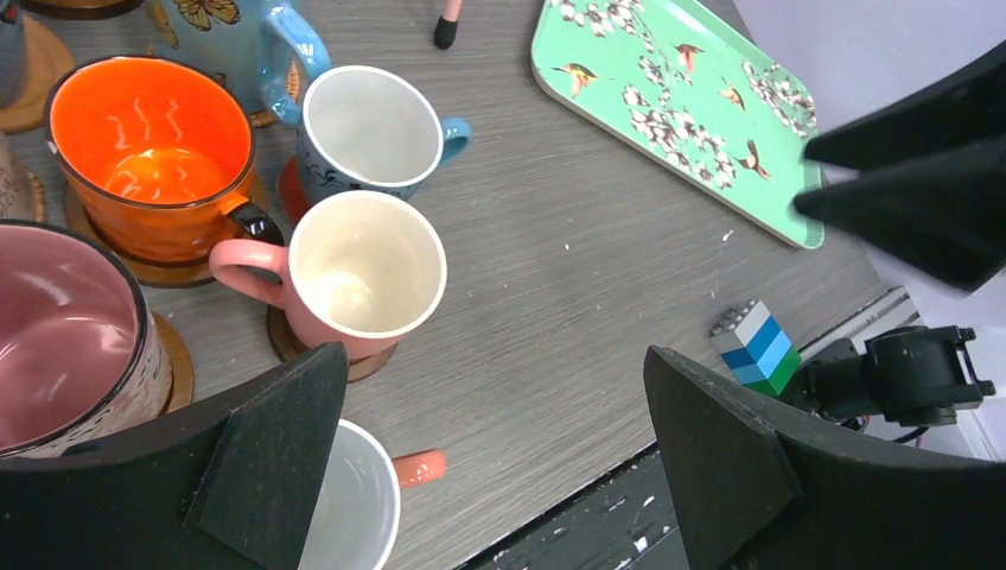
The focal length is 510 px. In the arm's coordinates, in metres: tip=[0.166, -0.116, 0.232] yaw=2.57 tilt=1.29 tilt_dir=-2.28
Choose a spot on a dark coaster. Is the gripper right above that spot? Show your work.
Dark coaster: pixel (284, 341)
Going straight down, the gripper lands at: (344, 429)
Offset right in the picture ~ -0.045 m
Offset up in the picture ~ 0.052 m
Picture right, in the arm's axes = (cos(yaw), sin(yaw)) = (cos(2.57), sin(2.57)) = (-0.841, 0.541)
Picture up, in the arm's axes = (-sin(yaw), cos(yaw)) = (-0.541, -0.841)
Move = offset right * picture right + offset up * picture up = -0.045 * (-0.841, 0.541) + 0.052 * (-0.541, -0.841) = (0.010, -0.068) m
Goal = tip + move = (0.166, -0.116) + (0.010, -0.068) = (0.176, -0.184) m
Distance to move = sqrt(0.010**2 + (-0.068)**2) = 0.069 m
Lined up (within 0.02 m)? 0.069 >= 0.02, so no
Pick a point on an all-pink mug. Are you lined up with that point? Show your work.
All-pink mug: pixel (361, 266)
Going straight down, the gripper lands at: (344, 429)
Offset right in the picture ~ -0.013 m (as if seen from straight overhead; perspective puts the point's pixel right of the landing spot)
Offset up in the picture ~ 0.087 m
Picture right, in the arm's axes = (cos(yaw), sin(yaw)) = (cos(2.57), sin(2.57)) = (-0.841, 0.541)
Picture up, in the arm's axes = (-sin(yaw), cos(yaw)) = (-0.541, -0.841)
Move = offset right * picture right + offset up * picture up = -0.013 * (-0.841, 0.541) + 0.087 * (-0.541, -0.841) = (-0.036, -0.080) m
Goal = tip + move = (0.166, -0.116) + (-0.036, -0.080) = (0.130, -0.196) m
Distance to move = sqrt((-0.036)**2 + (-0.080)**2) = 0.088 m
Lined up (within 0.02 m)? 0.088 >= 0.02, so no
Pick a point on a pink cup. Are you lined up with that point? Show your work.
Pink cup: pixel (86, 365)
Going straight down, the gripper lands at: (344, 429)
Offset right in the picture ~ -0.142 m
Offset up in the picture ~ 0.023 m
Picture right, in the arm's axes = (cos(yaw), sin(yaw)) = (cos(2.57), sin(2.57)) = (-0.841, 0.541)
Picture up, in the arm's axes = (-sin(yaw), cos(yaw)) = (-0.541, -0.841)
Move = offset right * picture right + offset up * picture up = -0.142 * (-0.841, 0.541) + 0.023 * (-0.541, -0.841) = (0.107, -0.096) m
Goal = tip + move = (0.166, -0.116) + (0.107, -0.096) = (0.273, -0.212) m
Distance to move = sqrt(0.107**2 + (-0.096)**2) = 0.144 m
Lined up (within 0.02 m)? 0.144 >= 0.02, so no
